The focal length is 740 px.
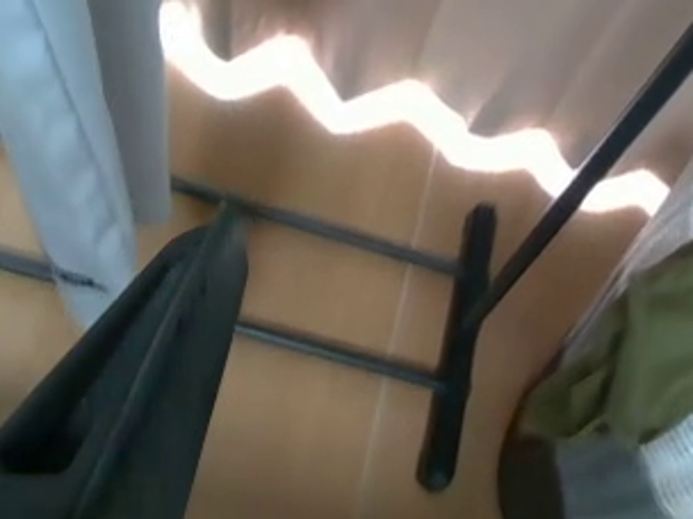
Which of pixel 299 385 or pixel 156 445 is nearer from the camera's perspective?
pixel 156 445

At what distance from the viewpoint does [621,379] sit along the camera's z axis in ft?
1.450

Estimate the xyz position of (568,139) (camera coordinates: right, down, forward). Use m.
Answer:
(0.302, -0.162, 0.962)

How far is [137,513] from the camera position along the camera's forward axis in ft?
0.359

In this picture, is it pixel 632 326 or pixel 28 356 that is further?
pixel 28 356

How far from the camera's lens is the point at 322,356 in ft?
2.722

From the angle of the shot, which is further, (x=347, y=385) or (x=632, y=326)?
(x=347, y=385)

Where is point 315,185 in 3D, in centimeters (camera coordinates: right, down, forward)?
(-3.2, -8.9, 91.2)

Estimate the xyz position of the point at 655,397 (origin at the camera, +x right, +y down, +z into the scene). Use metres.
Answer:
(0.190, 0.085, 0.426)

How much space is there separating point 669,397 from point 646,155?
63.0 centimetres

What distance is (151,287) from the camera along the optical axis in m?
0.136

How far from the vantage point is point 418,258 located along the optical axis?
894 mm

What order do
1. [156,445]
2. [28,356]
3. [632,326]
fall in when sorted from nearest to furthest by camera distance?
[156,445] → [632,326] → [28,356]

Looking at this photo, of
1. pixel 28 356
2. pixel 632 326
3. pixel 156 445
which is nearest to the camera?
pixel 156 445

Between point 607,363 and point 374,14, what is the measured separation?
532mm

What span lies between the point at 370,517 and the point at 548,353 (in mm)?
293

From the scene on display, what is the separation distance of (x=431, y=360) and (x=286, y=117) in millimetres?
355

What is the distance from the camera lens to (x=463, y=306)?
86.3 centimetres

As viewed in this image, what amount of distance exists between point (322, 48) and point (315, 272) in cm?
27.5

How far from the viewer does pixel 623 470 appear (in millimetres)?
557

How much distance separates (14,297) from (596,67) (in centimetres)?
68.5

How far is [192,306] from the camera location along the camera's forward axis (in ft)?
0.442

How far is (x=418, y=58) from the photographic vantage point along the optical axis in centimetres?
89.5
